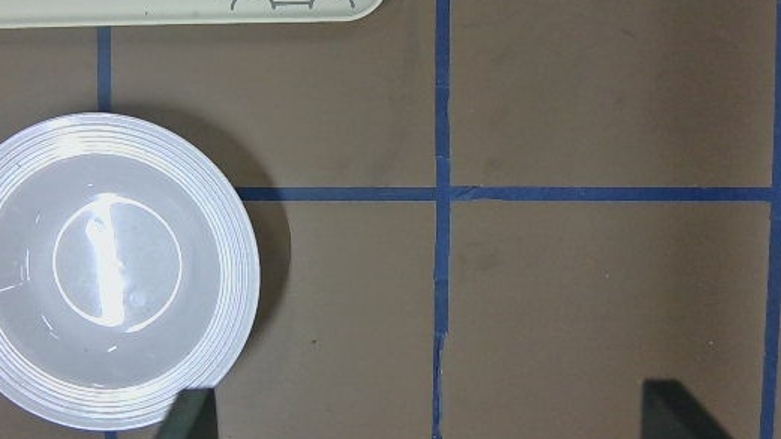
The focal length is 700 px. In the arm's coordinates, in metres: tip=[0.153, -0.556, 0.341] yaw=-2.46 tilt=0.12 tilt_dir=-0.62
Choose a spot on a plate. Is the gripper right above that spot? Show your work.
Plate: at (102, 264)
Where the gripper would land: (407, 228)
Gap right in the image ≈ -0.222 m
Gap up in the image ≈ -0.022 m
Image right, in the arm's axes = (cos(yaw), sin(yaw)) = (cos(-2.46), sin(-2.46)) = (-0.777, -0.630)
Image up, in the arm's axes = (-sin(yaw), cos(yaw)) = (0.630, -0.777)
Move = gap right × image right + gap up × image up = -0.222 × (-0.777, -0.630) + (-0.022) × (0.630, -0.777) = (0.159, 0.157) m
New position = tip + move = (0.153, -0.556) + (0.159, 0.157) = (0.312, -0.399) m
Length of the move = √(0.159² + 0.157²) = 0.223 m
Lined up (within 0.02 m)? 0.223 ≥ 0.02, so no
